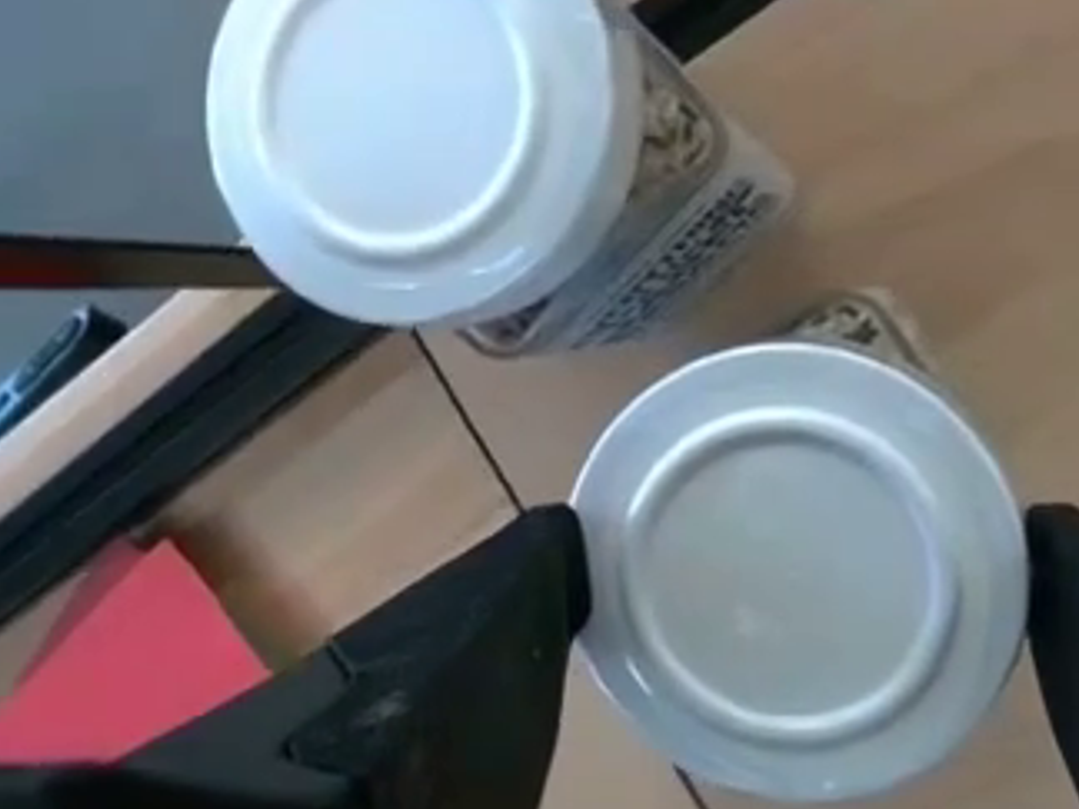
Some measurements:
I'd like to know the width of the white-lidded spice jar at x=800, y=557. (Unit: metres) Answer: 0.042
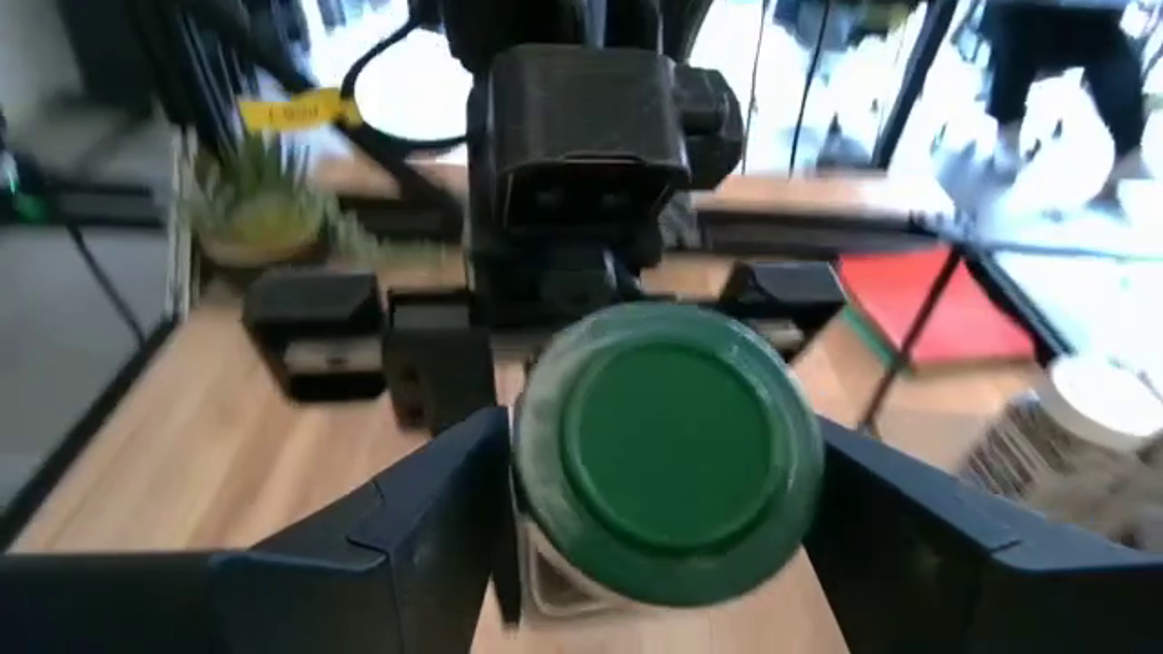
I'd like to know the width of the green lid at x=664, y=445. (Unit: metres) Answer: 0.043
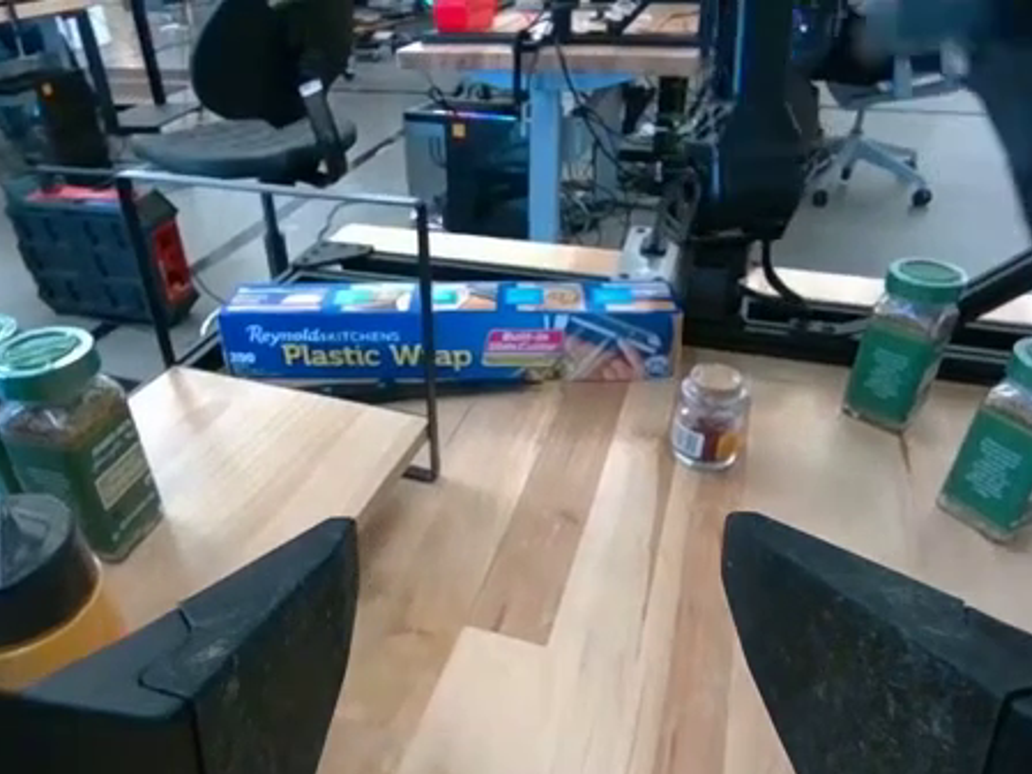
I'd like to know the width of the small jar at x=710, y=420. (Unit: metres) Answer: 0.046
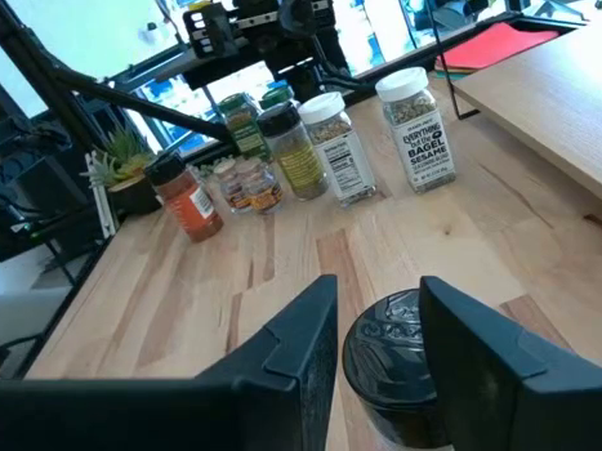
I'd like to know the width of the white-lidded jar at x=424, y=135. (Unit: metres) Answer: 0.045
